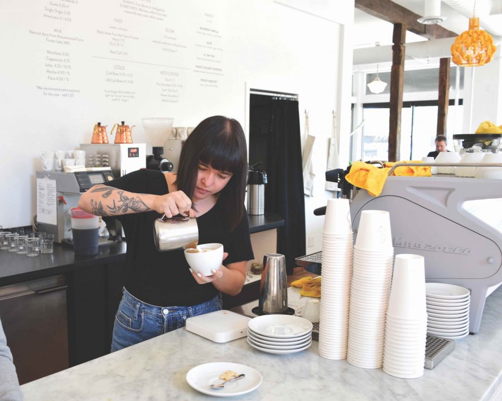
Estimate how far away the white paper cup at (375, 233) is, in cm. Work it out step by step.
Edges: (373, 210), (373, 251)
Actual size: about 10.2 cm
Size in the image = 251 - 210 = 41 px
Focal length: about 490 px
Depth = focal length * actual size / size in the image = 490 * 10.2 / 41 = 121.9 cm
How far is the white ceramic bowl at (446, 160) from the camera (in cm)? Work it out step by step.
Edges: (434, 160), (460, 160)
Actual size: about 10.5 cm
Size in the image = 460 - 434 = 26 px
Depth = focal length * actual size / size in the image = 490 * 10.5 / 26 = 197.9 cm
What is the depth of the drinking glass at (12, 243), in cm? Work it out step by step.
Edges: (12, 233), (12, 251)
Actual size: about 10.1 cm
Size in the image = 251 - 233 = 18 px
Depth = focal length * actual size / size in the image = 490 * 10.1 / 18 = 274.9 cm
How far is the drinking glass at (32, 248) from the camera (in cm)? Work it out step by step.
Edges: (32, 237), (32, 256)
Actual size: about 10.2 cm
Size in the image = 256 - 237 = 19 px
Depth = focal length * actual size / size in the image = 490 * 10.2 / 19 = 263.1 cm
